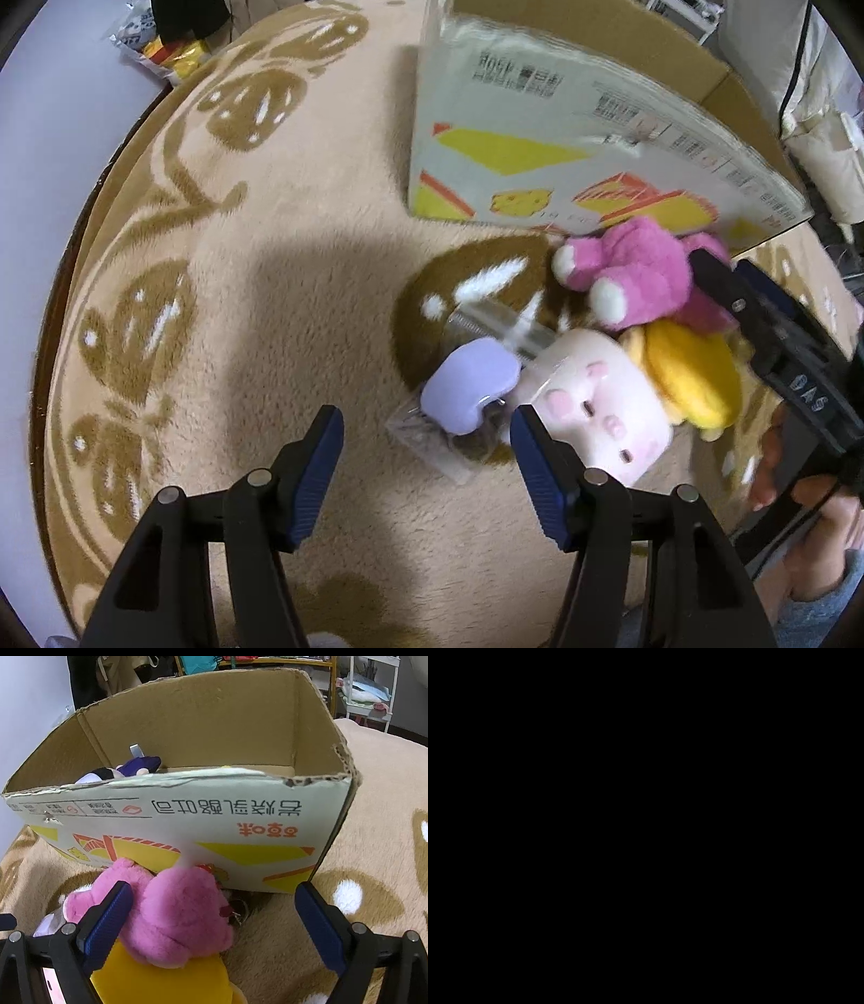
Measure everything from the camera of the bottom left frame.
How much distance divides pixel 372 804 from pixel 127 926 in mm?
238

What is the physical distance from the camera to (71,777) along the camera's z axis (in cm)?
20.5

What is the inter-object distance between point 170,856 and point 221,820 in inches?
2.05

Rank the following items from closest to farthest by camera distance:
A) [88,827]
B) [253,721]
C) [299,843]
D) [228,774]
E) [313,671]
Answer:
[228,774], [299,843], [88,827], [253,721], [313,671]

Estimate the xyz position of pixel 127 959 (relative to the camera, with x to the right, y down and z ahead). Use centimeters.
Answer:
(-4.9, 7.3, 9.9)

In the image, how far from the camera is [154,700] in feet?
0.589

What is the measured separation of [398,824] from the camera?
0.517 ft

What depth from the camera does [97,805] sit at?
9.1 cm

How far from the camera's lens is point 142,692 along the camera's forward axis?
0.569 feet

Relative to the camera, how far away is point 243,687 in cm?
15.7

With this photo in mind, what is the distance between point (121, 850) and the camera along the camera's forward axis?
0.437ft

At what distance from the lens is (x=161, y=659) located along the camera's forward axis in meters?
0.812

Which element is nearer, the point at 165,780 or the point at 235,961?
the point at 165,780

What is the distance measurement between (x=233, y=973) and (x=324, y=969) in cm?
6.4

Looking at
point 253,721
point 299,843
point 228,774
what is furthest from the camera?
point 253,721

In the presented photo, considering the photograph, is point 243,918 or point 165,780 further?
point 243,918

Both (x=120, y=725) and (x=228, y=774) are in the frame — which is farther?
(x=120, y=725)

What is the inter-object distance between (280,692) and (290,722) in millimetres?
31

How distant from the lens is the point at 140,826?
0.329 ft

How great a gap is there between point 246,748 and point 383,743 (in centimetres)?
23.7

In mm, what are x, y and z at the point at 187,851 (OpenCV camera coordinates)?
(-14, 12, 114)

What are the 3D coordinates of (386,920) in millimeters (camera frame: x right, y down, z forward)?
(132, 71, 116)

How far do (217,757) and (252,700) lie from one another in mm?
79
